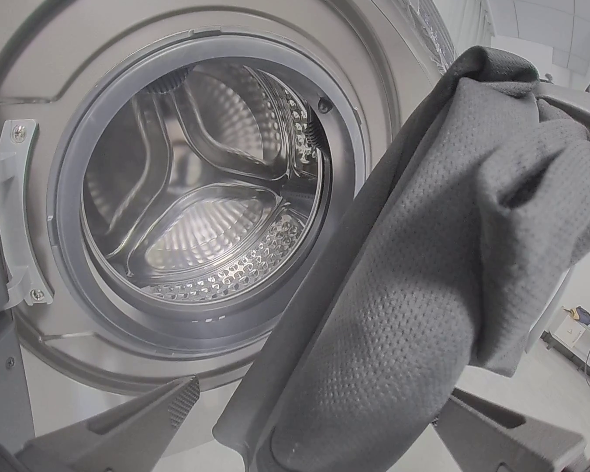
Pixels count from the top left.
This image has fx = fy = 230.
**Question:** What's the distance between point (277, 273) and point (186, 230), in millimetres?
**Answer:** 238mm.

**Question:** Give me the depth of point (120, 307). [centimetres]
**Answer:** 17.0cm.

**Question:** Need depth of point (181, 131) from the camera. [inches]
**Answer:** 14.6in.

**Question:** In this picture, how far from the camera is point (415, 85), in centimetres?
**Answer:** 25.5cm.

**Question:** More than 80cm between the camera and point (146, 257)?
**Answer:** No.

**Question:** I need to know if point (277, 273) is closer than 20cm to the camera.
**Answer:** No.

